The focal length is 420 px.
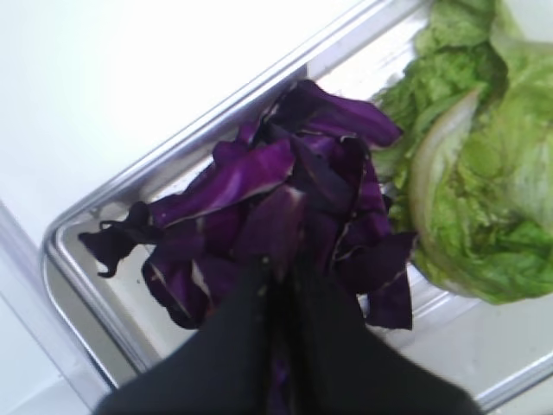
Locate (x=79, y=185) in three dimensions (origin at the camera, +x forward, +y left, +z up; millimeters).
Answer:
(185, 86, 1)

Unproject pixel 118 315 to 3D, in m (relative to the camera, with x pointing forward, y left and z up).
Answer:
(0.190, 0.071, -0.057)

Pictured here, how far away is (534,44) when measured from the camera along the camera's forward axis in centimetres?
14.6

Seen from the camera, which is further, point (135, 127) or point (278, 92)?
point (135, 127)

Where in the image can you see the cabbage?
(285, 208)

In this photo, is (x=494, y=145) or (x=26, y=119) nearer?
(x=494, y=145)

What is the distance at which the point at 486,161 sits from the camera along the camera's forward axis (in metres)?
0.16

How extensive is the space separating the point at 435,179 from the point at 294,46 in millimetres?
77

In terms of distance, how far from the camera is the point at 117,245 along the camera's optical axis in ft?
0.53

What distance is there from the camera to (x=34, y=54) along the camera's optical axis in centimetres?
17.8

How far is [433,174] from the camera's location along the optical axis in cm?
15.3

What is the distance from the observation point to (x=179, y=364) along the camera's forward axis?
0.07 meters

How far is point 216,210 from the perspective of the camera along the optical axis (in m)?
0.16

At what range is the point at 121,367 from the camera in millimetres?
181

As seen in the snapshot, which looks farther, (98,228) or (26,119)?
(26,119)

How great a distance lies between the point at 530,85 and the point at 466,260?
0.219ft

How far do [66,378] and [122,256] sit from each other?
80mm

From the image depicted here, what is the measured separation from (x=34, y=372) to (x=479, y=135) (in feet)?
0.71
